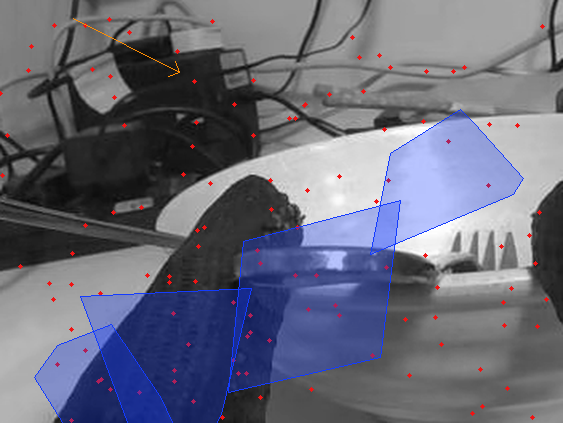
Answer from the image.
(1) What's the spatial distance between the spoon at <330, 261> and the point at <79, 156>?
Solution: 35.8 centimetres
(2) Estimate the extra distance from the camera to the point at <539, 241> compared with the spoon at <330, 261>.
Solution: 2.2 centimetres
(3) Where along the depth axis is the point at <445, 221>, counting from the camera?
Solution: 23.5 centimetres
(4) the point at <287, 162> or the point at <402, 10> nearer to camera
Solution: the point at <287, 162>
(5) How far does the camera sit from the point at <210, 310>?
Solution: 7.3 centimetres
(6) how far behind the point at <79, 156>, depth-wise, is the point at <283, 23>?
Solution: 23.5 centimetres
